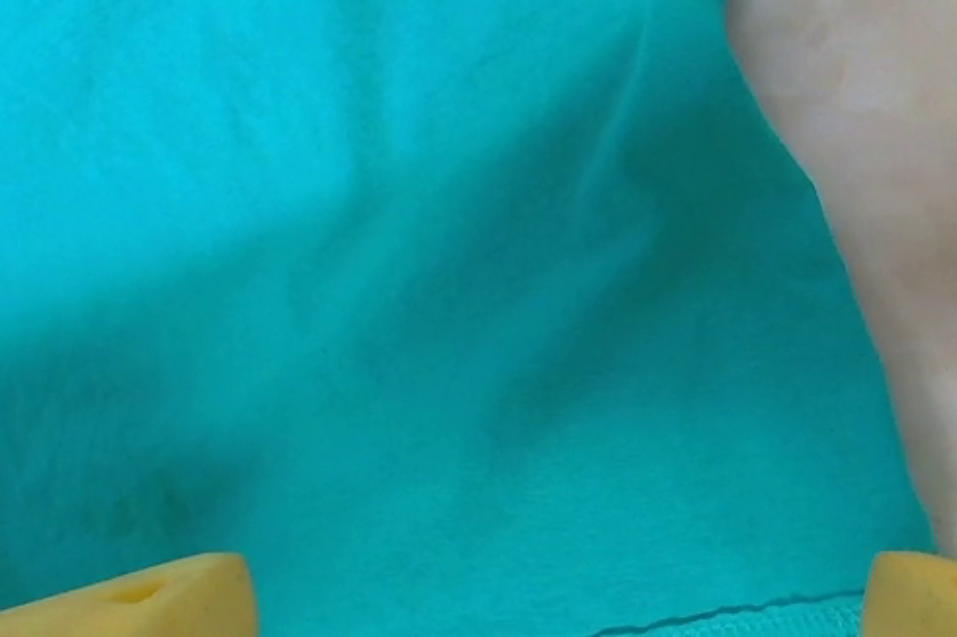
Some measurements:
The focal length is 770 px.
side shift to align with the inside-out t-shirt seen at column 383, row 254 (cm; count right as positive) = -4
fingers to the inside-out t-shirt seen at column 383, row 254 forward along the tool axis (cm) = 11
